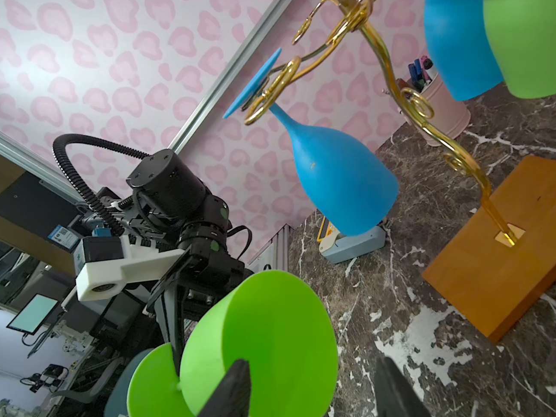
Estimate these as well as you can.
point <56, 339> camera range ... 300.4 centimeters
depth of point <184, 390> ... 17.7 centimeters
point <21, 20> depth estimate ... 71.3 centimeters
